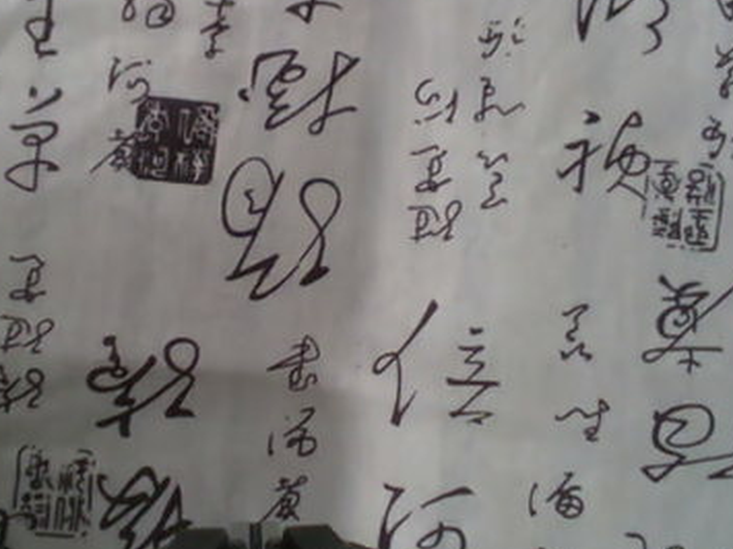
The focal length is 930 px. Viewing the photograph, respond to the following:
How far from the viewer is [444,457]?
33.9cm

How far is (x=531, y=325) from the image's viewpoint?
13.55 inches

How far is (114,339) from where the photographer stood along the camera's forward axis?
32.7 centimetres

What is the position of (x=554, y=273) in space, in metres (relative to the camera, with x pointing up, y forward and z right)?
(0.000, 0.346, 0.067)

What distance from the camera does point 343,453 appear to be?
0.336 meters

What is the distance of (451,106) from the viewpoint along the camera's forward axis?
34.4 cm

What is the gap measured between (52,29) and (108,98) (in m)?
0.032

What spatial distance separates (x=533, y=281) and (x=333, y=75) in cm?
10.4

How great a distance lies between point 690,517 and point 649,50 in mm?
169

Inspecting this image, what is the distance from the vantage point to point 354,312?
338 millimetres

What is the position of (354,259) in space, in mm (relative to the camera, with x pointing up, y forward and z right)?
(6, 339, -5)

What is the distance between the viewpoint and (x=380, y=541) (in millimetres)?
334

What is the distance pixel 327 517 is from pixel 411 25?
0.591ft

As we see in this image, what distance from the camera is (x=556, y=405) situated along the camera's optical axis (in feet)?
1.128

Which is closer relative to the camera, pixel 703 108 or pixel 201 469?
pixel 201 469

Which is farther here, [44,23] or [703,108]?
[703,108]

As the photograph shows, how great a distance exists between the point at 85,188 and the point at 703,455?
0.792 ft

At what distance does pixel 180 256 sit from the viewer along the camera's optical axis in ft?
1.088

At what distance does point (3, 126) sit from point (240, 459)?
5.80 inches

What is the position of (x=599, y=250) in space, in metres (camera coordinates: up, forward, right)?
(0.009, 0.348, 0.084)
